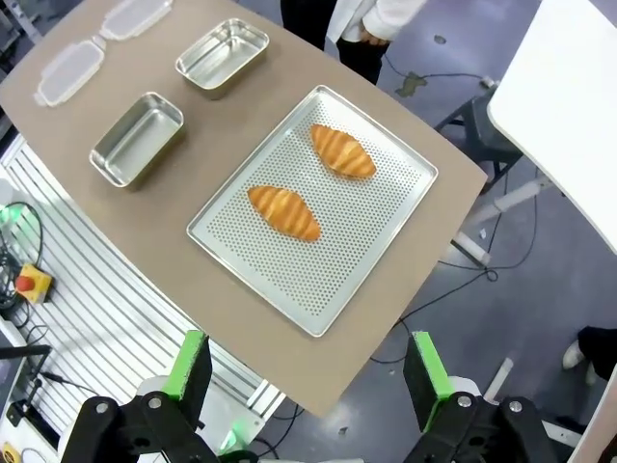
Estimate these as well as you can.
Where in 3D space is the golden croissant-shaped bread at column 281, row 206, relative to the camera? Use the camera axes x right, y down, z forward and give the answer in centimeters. (-4.6, -5.3, 58.7)
